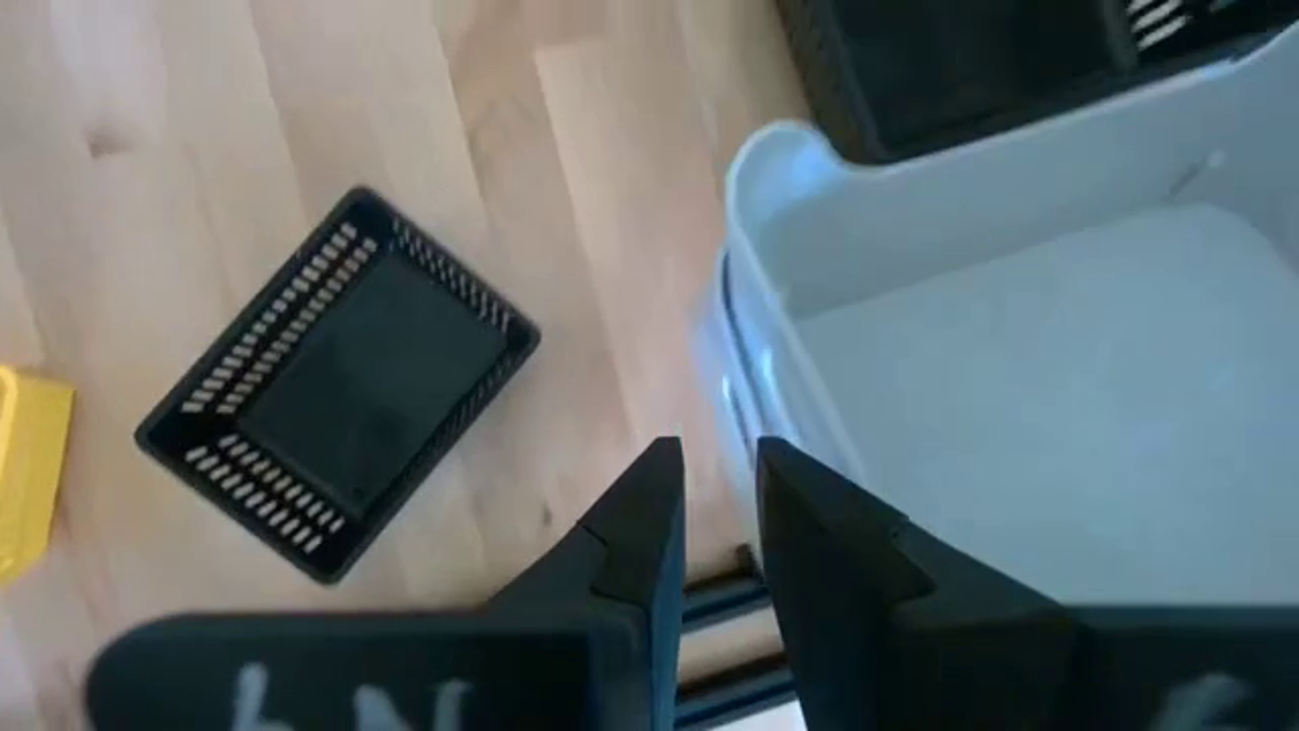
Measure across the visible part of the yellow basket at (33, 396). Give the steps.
Real size ≈ 9.0 cm
Opposite edges: (36, 378), (36, 559)
Apparent size = 559 - 378 = 181 px
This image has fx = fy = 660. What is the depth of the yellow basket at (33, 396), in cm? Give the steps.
Distance from the camera = focal length · real size / apparent size = 660 · 9.0 / 181 = 32.8 cm
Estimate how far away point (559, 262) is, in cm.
36.9
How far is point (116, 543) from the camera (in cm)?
34.2
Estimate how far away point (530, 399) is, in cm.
37.3
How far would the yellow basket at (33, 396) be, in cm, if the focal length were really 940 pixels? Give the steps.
Distance from the camera = focal length · real size / apparent size = 940 · 9.0 / 181 = 46.7 cm
